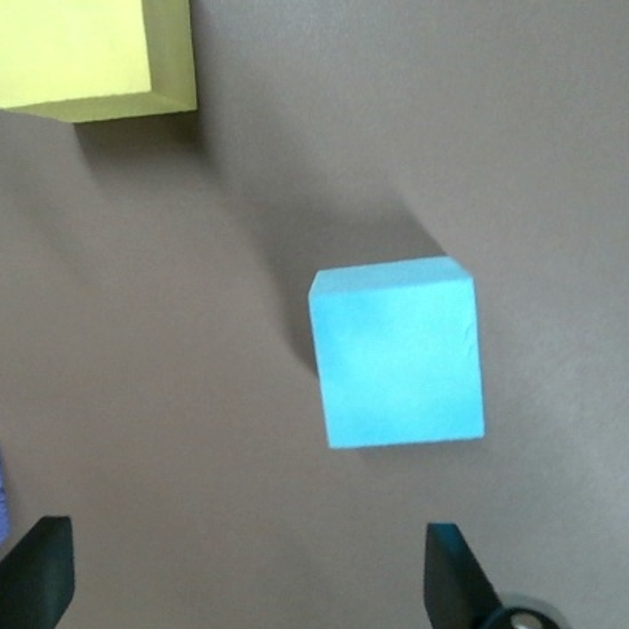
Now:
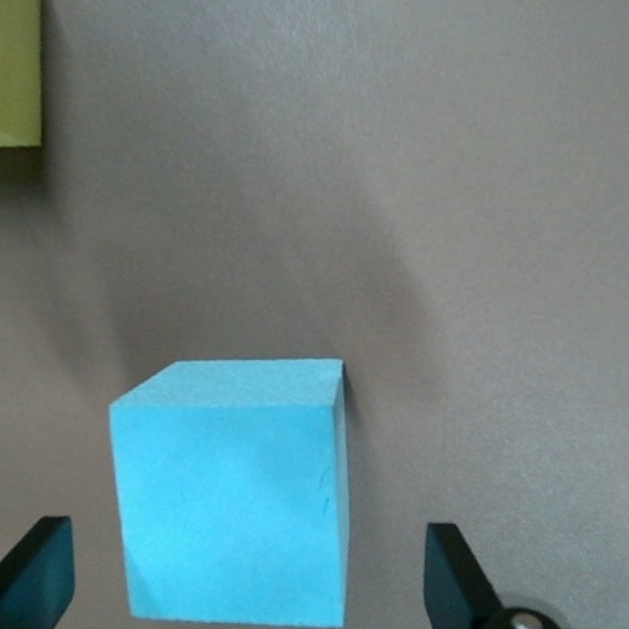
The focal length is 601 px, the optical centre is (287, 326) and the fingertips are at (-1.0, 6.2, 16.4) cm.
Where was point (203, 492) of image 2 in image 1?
[380, 351]
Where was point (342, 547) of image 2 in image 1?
[481, 381]
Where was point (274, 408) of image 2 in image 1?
[430, 287]
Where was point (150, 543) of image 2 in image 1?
[342, 392]
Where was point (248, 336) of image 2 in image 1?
[373, 247]
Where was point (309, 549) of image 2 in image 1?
[459, 384]
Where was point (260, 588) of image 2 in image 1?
[423, 415]
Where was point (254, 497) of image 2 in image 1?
[418, 351]
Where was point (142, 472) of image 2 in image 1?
[335, 341]
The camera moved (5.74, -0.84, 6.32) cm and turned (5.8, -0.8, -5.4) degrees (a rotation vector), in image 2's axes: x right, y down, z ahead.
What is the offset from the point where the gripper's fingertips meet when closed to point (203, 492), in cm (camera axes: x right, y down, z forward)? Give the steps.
Same point in image 1: (380, 351)
Lens distortion: small
Corrected for the turn = (380, 351) rotated by (-5.8, 0.8, 5.4) degrees = (384, 422)
Disparity in x = 384 − 203 = 181 px
Pixels from centre = 384 − 287 = 97 px
Depth = (focal length × move right − pixels from centre × move ahead) ÷ disparity = (601 × 5.74 − 97 × 6.32) ÷ 181 = (3449.74 − 613.04) ÷ 181 = 2836.7 ÷ 181 = 15.7 cm
Right of the camera = (x − centre x) × depth ÷ focal length = (203 − 287) × 15.7 ÷ 601 = -2.2 cm
Down from the camera = (y − centre y) × depth ÷ focal length = (492 − 326) × 15.7 ÷ 601 = 4.3 cm
From the fingertips = (right, down, depth) − fingertips = (-2.2, 4.3, 15.7) − (-1.0, 6.2, 16.4) = (-1.2, -1.9, -0.7) cm
Between the fingers? no
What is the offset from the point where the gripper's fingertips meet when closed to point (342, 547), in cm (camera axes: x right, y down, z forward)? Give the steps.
Same point in image 1: (481, 381)
Lens distortion: small
Corrected for the turn = (481, 381) rotated by (-5.8, 0.8, 5.4) degrees = (484, 462)
Disparity in x = 484 − 342 = 142 px
Pixels from centre = 484 − 287 = 197 px
Depth = (focal length × move right − pixels from centre × move ahead) ÷ disparity = (601 × 5.74 − 197 × 6.32) ÷ 142 = (3449.74 − 1245.04) ÷ 142 = 2204.7 ÷ 142 = 15.5 cm
Right of the camera = (x − centre x) × depth ÷ focal length = (342 − 287) × 15.5 ÷ 601 = 1.4 cm
Down from the camera = (y − centre y) × depth ÷ focal length = (547 − 326) × 15.5 ÷ 601 = 5.7 cm
From the fingertips = (right, down, depth) − fingertips = (1.4, 5.7, 15.5) − (-1.0, 6.2, 16.4) = (2.4, -0.5, -0.9) cm
Between the fingers? maybe
